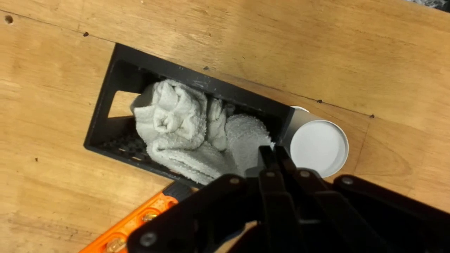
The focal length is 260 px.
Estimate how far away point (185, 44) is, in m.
0.31
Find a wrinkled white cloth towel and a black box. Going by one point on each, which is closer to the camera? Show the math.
Wrinkled white cloth towel: pixel (169, 107), depth ≈ 20.7 cm
Black box: pixel (130, 59), depth ≈ 17.5 cm
Depths: 17.5 < 20.7
Closer: black box
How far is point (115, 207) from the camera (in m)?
0.32
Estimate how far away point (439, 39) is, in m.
0.31
